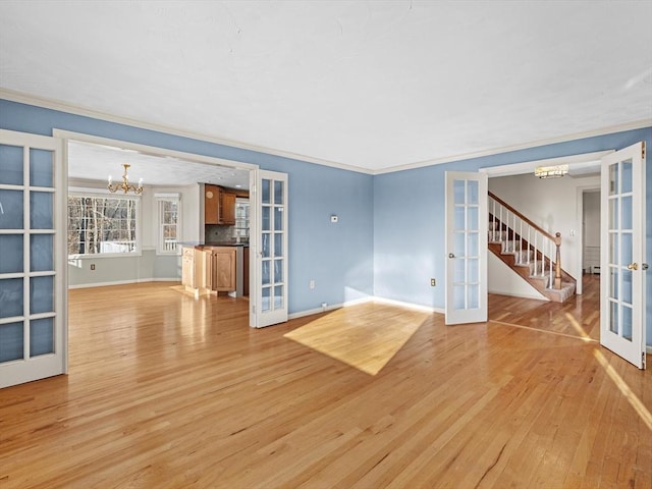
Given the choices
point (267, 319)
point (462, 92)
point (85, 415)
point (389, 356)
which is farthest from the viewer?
point (267, 319)

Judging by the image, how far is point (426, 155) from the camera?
520 centimetres

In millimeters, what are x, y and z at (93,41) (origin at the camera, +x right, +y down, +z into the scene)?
(-1432, -1250, 2158)

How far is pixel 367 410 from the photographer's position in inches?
99.8

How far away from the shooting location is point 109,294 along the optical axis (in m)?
7.08

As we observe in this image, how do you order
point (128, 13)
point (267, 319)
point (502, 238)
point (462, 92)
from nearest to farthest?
point (128, 13) → point (462, 92) → point (267, 319) → point (502, 238)

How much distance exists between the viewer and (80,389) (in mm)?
2877

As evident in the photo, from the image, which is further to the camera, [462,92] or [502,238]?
[502,238]

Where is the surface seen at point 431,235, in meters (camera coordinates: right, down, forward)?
(1.69, -0.14, 5.61)

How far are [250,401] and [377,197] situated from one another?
177 inches

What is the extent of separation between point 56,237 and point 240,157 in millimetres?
2222

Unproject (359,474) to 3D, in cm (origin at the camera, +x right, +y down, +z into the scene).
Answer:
(17, 121, 185)

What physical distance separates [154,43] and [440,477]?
2992mm

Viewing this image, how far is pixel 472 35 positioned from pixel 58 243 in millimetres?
3642

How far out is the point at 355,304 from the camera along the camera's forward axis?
6094 mm

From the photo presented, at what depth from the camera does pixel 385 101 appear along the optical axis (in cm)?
314

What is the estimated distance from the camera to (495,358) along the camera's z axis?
3566 mm

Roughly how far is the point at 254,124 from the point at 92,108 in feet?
4.91

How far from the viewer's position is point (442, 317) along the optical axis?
5234 mm

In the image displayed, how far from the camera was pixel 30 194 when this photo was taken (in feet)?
9.85

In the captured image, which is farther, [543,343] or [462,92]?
[543,343]

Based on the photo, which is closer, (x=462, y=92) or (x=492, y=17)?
(x=492, y=17)

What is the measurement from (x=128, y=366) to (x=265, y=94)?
2849 mm
